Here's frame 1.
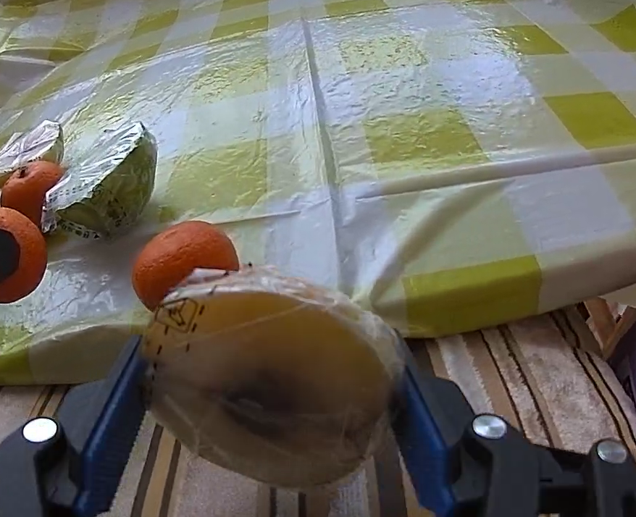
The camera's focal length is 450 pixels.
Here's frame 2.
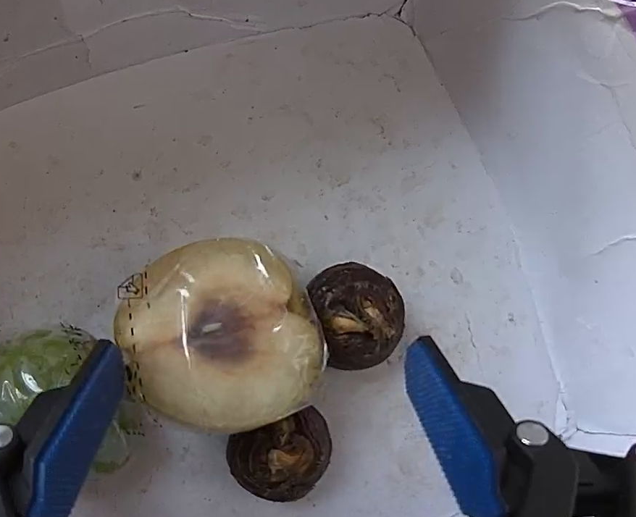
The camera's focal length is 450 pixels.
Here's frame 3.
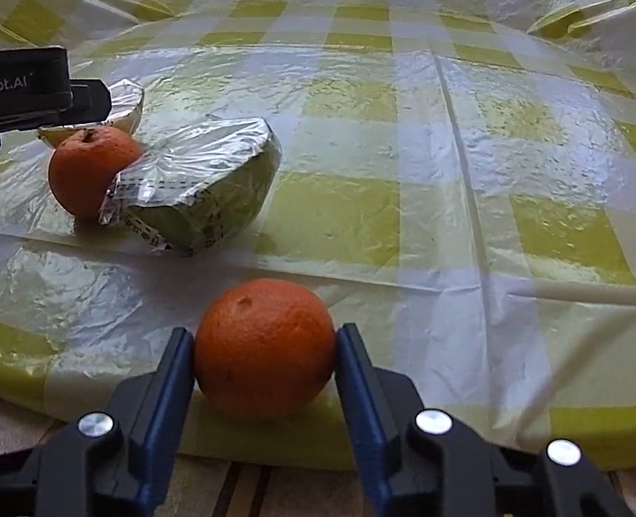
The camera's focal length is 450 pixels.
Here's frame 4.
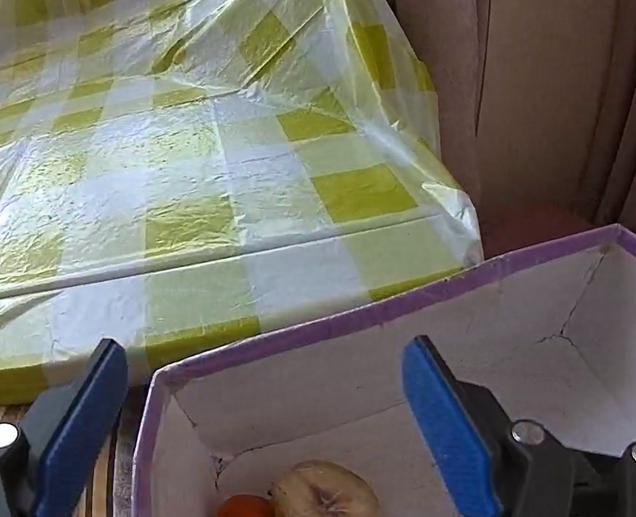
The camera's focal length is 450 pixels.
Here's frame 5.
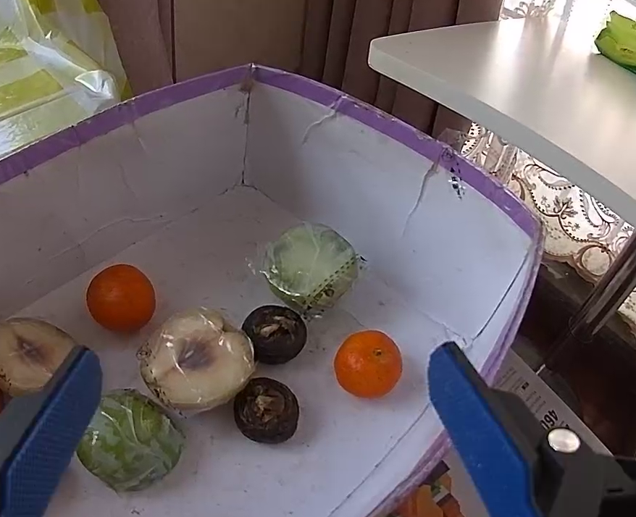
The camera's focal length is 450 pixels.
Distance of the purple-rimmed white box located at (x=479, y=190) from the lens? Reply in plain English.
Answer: The purple-rimmed white box located at (x=479, y=190) appears at a camera distance of 257 mm.
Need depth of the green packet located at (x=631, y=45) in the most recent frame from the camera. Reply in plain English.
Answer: The distance from the camera to the green packet located at (x=631, y=45) in the most recent frame is 542 mm.
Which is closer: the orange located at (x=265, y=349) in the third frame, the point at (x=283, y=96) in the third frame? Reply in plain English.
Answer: Looking at the orange located at (x=265, y=349) in the third frame and the point at (x=283, y=96) in the third frame, what sits nearer the lens is the orange located at (x=265, y=349) in the third frame.
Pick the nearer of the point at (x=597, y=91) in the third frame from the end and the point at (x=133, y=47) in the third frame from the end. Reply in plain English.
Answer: From the camera's viewpoint, the closer of the point at (x=597, y=91) in the third frame from the end and the point at (x=133, y=47) in the third frame from the end is the point at (x=597, y=91) in the third frame from the end.
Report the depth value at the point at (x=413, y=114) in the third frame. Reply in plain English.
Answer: The depth of the point at (x=413, y=114) in the third frame is 253 mm.
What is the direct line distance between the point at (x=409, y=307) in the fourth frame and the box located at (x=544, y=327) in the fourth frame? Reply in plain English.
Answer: The point at (x=409, y=307) in the fourth frame and the box located at (x=544, y=327) in the fourth frame sit about 156 mm from each other.
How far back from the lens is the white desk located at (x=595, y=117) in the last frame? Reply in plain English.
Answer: The white desk located at (x=595, y=117) in the last frame sits 340 mm from the camera.
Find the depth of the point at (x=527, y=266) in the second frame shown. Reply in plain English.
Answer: The camera is separated from the point at (x=527, y=266) in the second frame shown by 201 mm.
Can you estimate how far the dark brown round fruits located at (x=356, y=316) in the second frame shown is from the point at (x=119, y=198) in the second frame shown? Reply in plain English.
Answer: The real-world distance between the point at (x=119, y=198) in the second frame shown and the dark brown round fruits located at (x=356, y=316) in the second frame shown is approximately 99 mm.
